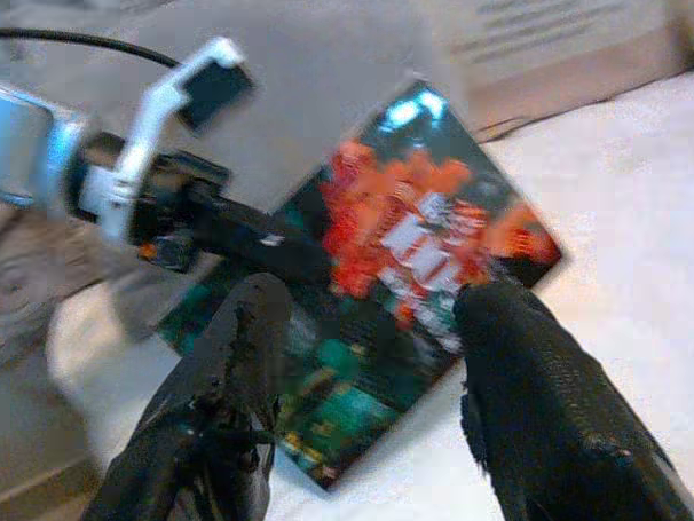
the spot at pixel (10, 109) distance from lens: 21.6 centimeters
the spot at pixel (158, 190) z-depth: 23.4 centimeters
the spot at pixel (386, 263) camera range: 27.5 centimeters
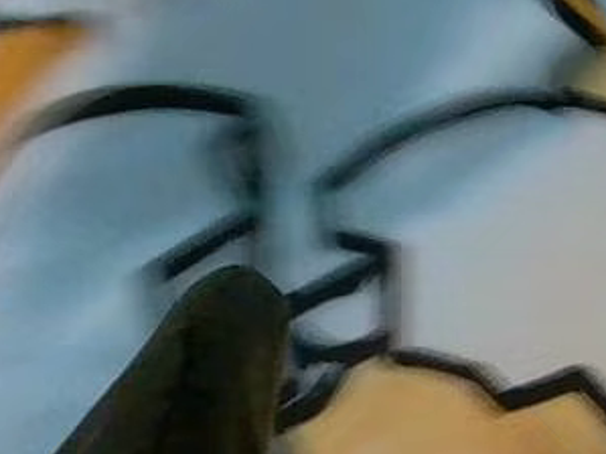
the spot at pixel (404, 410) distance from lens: 19.7 centimeters
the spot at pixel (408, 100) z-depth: 22.9 centimeters
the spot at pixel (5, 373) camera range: 20.3 centimeters
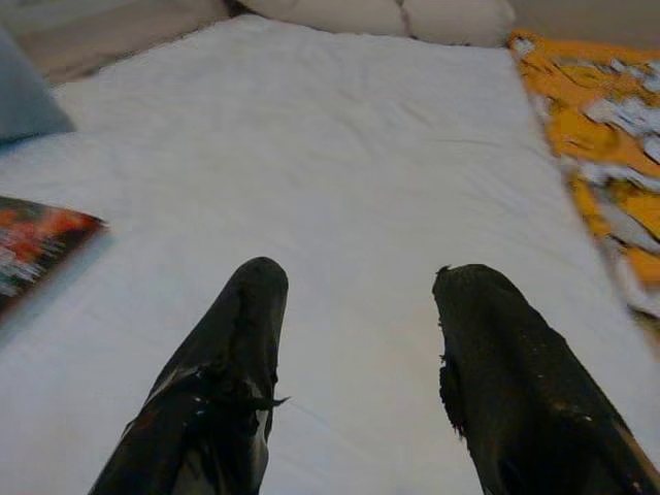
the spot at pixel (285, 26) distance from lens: 98.1 centimeters
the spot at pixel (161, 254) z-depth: 36.6 centimeters
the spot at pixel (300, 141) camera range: 54.9 centimeters
